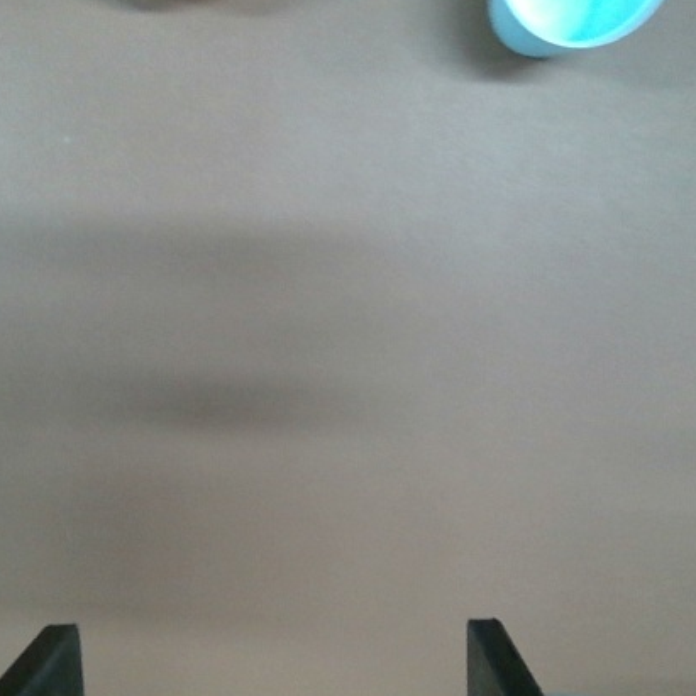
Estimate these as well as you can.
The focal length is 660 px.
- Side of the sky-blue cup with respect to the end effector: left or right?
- right
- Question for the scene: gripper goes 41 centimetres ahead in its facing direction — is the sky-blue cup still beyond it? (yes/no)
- no
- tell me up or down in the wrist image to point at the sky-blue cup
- up
